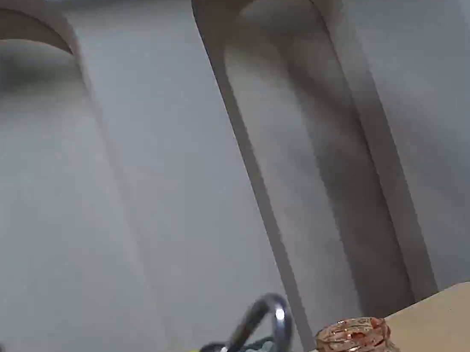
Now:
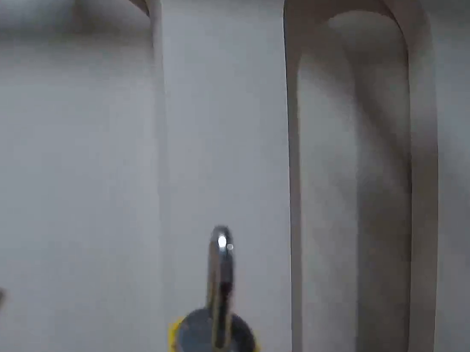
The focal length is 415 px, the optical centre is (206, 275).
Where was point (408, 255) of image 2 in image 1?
[385, 208]
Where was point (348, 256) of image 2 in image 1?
[326, 224]
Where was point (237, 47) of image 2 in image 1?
[159, 56]
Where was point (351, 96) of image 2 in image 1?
[283, 74]
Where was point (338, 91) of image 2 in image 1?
[269, 73]
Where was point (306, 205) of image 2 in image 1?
[270, 186]
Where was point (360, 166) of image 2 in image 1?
[311, 136]
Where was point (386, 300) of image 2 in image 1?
[377, 257]
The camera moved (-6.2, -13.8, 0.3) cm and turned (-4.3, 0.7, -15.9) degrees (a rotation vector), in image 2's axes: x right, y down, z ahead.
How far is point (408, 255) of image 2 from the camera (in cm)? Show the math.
Same point in image 1: (385, 208)
Lens distortion: too large to triangulate
Depth ~ 207.7 cm
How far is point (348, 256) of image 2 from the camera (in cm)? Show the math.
Same point in image 1: (326, 224)
Lens distortion: small
With the camera's turn undone = (326, 224) rotated by (4.3, -0.7, 15.9) degrees = (335, 227)
Disparity in y = 227 - 256 = -29 px
Pixels from centre = 227 - 275 = -48 px
Depth = (focal length * move down - pixels from centre * move ahead) / disparity = (415 * (-13.8) - (-48) * 0.3) / (-29) = (-5727 - (-14.4)) / (-29) = -5712.6 / (-29) = 197.0 cm
